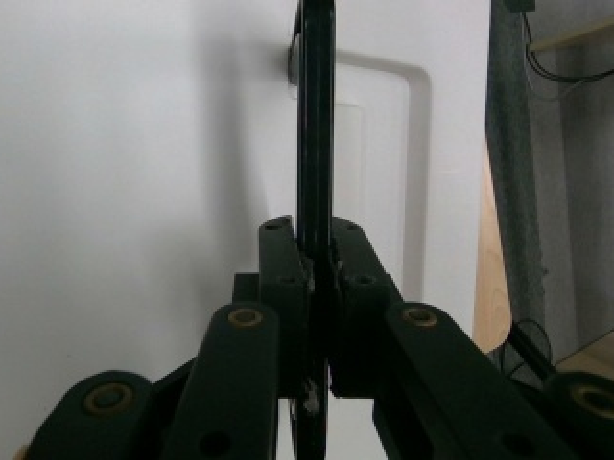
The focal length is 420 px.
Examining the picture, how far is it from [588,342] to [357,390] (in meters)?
1.88

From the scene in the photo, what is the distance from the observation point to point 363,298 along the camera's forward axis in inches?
3.08

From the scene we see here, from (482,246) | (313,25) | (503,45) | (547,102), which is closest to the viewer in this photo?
(313,25)

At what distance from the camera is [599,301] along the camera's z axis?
1638 mm

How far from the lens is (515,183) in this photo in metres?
1.35

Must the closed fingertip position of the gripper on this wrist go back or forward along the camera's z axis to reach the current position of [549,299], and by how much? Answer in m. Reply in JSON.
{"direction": "forward", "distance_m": 1.377}

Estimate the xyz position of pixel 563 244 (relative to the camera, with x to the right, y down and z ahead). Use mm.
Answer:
(872, 49, 1493)

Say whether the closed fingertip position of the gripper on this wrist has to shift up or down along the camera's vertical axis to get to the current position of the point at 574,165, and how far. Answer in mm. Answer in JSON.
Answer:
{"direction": "up", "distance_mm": 224}

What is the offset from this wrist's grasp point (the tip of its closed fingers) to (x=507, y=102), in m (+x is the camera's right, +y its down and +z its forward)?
(0.602, -0.392, 1.193)

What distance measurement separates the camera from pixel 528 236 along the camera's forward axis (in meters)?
1.40

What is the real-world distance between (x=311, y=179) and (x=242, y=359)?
0.04 meters

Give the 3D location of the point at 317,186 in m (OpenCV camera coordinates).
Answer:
(0.002, -0.009, 0.090)

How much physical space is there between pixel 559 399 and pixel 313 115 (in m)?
0.06

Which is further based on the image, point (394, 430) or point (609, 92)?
point (609, 92)

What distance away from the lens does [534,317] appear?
4.773ft

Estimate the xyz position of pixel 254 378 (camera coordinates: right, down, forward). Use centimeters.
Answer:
(-0.7, 2.1, 5.8)

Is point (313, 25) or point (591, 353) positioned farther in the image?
point (591, 353)

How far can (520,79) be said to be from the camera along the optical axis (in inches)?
52.18

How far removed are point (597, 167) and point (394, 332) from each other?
5.891 feet

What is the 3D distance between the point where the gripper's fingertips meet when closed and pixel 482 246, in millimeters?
351

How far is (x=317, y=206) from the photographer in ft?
0.30

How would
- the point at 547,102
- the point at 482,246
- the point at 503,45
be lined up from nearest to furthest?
the point at 482,246 → the point at 503,45 → the point at 547,102

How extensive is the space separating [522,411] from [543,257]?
159.2 cm

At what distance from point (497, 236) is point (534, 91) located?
115.3cm

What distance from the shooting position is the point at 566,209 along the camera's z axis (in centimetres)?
148.5

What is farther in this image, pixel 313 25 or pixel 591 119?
pixel 591 119

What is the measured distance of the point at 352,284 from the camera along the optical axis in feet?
0.26
